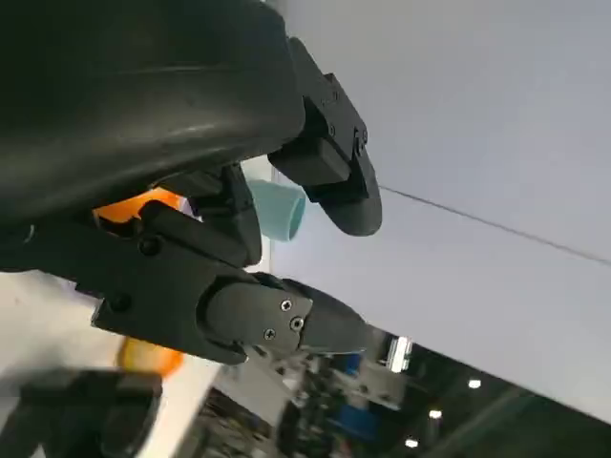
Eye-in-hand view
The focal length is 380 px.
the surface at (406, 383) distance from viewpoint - 421 cm
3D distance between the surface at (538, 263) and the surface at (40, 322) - 59 cm
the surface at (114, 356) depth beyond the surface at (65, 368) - 7 cm
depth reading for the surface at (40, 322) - 27 cm
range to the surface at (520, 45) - 38 cm
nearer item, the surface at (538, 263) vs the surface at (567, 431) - The surface at (538, 263)
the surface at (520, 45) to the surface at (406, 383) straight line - 437 cm
